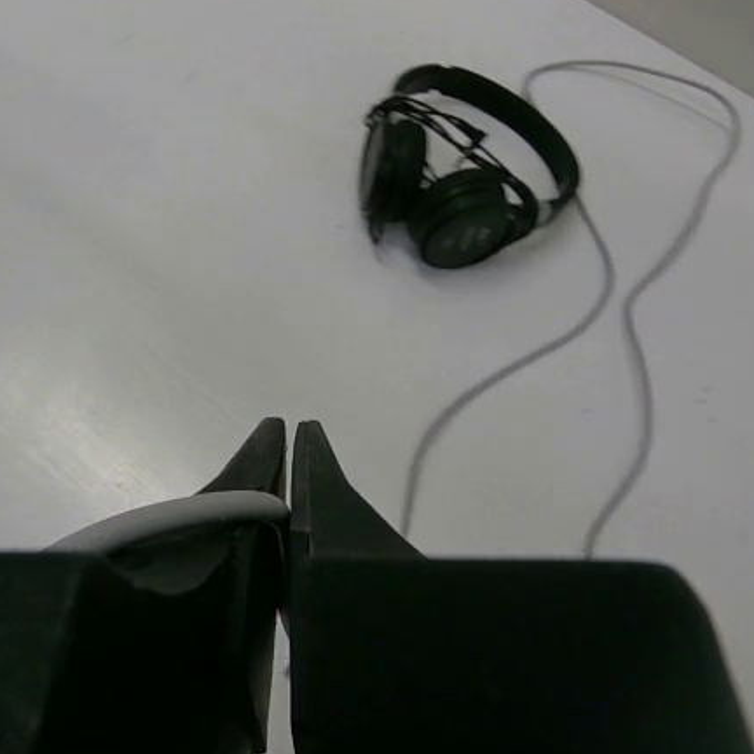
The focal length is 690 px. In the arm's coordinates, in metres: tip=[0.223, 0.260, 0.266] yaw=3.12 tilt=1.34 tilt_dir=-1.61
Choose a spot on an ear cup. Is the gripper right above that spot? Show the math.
Ear cup: at (463, 220)
Where the gripper would land: (281, 591)
Gap right in the picture ≈ 0.106 m
Gap up in the picture ≈ 0.212 m
Picture right, in the arm's axes = (cos(yaw), sin(yaw)) = (cos(3.12), sin(3.12)) = (-1.000, 0.022)
Picture up, in the arm's axes = (-sin(yaw), cos(yaw)) = (-0.022, -1.000)
Move = gap right · picture right + gap up · picture up = 0.106 · (-1.000, 0.022) + 0.212 · (-0.022, -1.000) = (-0.111, -0.210) m
Goal = tip + move = (0.223, 0.260) + (-0.111, -0.210) = (0.112, 0.050) m
Distance to move = √((-0.111)² + (-0.210)²) = 0.238 m
Lined up (within 0.02 m)? 0.238 ≥ 0.02, so no
